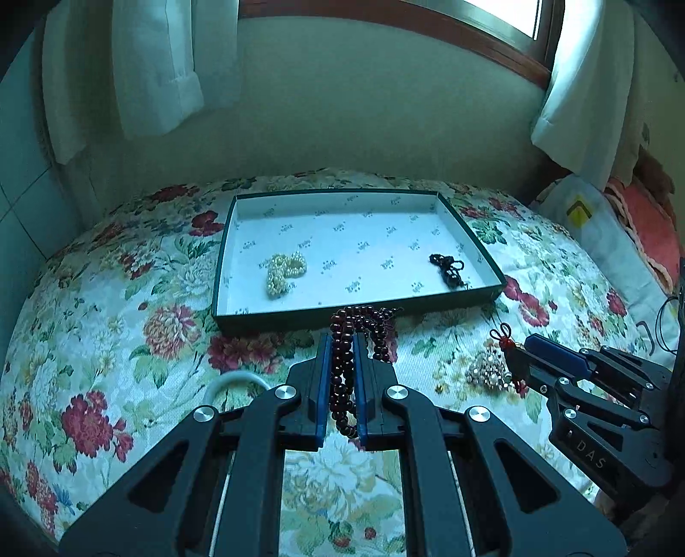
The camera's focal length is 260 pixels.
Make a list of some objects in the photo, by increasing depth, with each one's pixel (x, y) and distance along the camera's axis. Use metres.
1. pearl bracelet: [281, 267]; 0.287 m
2. black bead bracelet: [450, 268]; 0.321 m

